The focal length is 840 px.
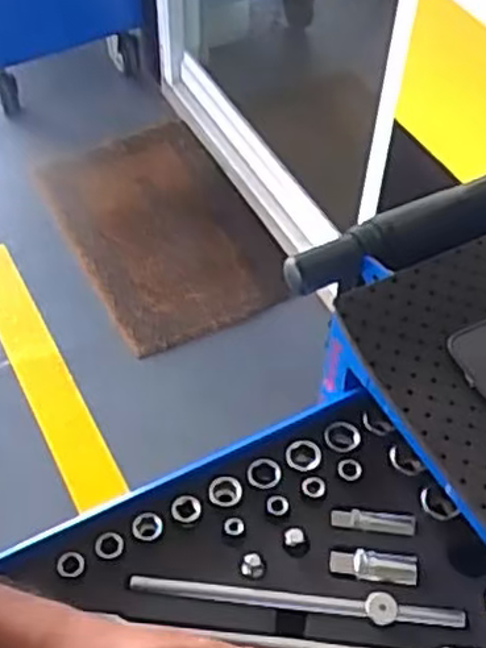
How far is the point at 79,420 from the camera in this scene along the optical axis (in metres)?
1.881

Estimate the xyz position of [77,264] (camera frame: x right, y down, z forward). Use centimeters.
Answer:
(-41.1, -14.8, 208.3)

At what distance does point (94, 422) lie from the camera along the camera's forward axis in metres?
1.897

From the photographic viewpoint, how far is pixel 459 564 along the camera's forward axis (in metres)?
0.641

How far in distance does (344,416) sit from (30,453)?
129.3 cm

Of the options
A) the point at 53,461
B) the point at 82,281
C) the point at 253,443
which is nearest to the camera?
the point at 253,443

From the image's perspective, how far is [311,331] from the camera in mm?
1896

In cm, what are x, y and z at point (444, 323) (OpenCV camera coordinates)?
(16.1, 0.0, 67.5)

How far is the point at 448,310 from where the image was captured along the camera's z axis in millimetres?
683

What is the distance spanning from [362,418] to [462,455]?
119 mm

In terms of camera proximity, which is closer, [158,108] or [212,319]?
[212,319]

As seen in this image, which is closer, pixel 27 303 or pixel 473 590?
pixel 473 590

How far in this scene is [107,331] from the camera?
1.966 m

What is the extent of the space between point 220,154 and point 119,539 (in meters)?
1.770

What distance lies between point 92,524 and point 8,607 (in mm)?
226

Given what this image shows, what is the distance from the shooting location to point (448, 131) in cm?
148.9

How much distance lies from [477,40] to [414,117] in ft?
0.601

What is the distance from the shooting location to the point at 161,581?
0.626m

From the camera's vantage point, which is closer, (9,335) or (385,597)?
(385,597)

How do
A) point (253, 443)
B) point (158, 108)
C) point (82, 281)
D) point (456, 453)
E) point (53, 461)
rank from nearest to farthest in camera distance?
1. point (456, 453)
2. point (253, 443)
3. point (53, 461)
4. point (82, 281)
5. point (158, 108)

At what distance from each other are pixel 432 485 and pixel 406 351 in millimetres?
113

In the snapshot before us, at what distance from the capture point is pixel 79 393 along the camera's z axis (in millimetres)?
1904

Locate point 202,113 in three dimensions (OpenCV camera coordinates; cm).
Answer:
(-11.4, -58.5, 236.3)
